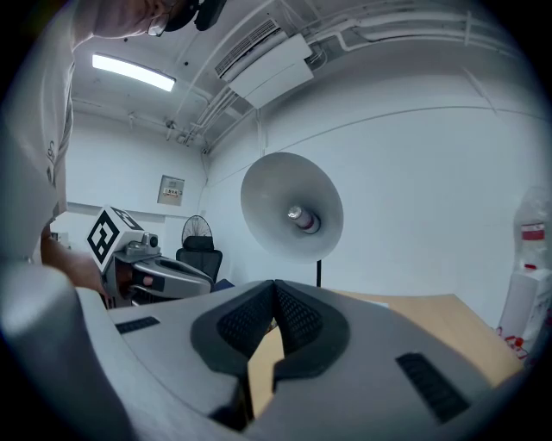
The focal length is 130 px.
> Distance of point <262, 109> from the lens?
Maybe 175.5 centimetres.
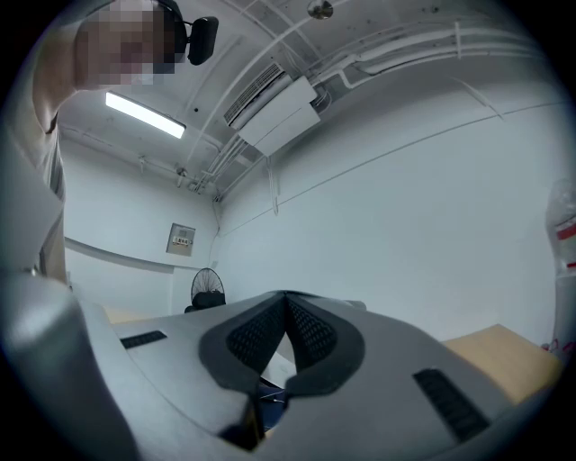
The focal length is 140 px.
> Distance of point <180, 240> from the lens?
Maybe 212.6 centimetres.
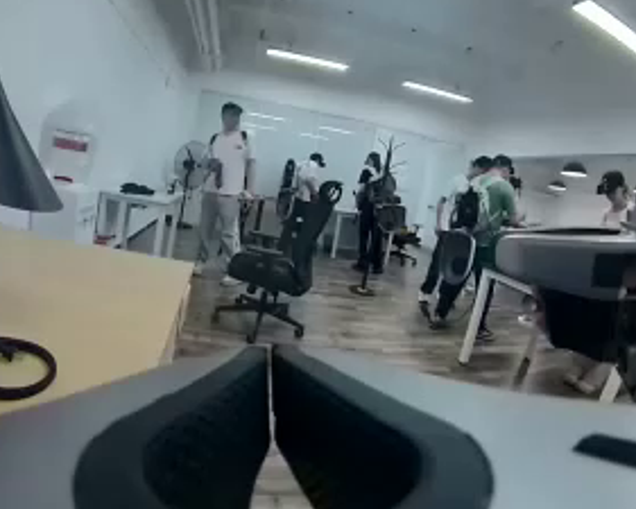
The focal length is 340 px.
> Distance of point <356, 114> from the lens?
Maybe 459.9 centimetres.
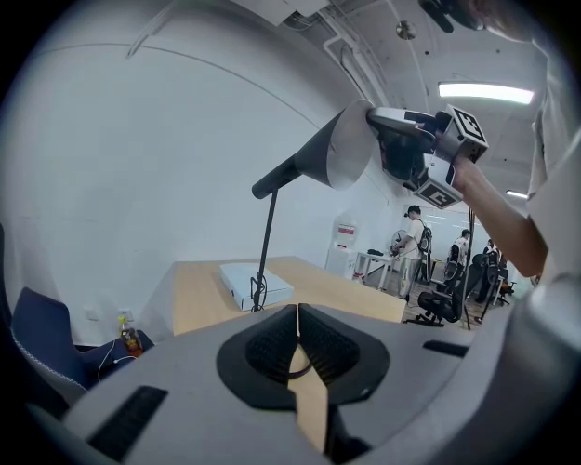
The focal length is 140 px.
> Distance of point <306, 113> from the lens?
Maybe 113.3 centimetres.
